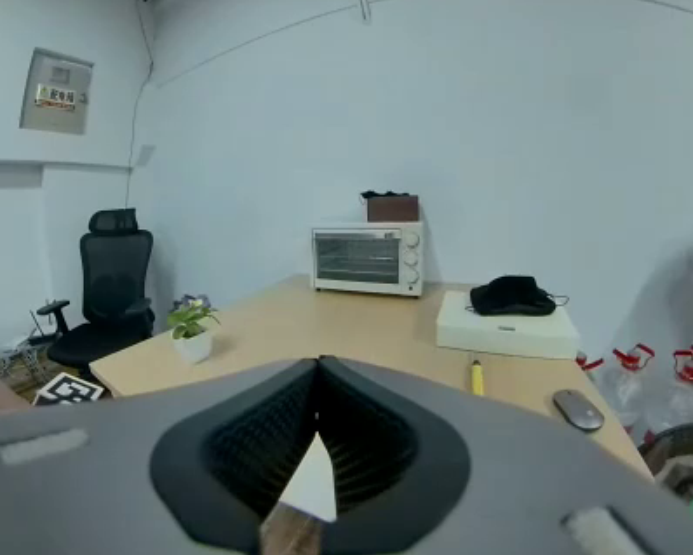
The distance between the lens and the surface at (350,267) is 38.0 inches.
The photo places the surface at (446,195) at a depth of 40.2 inches.
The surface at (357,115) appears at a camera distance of 40.9 inches.
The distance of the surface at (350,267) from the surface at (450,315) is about 17.1 inches.
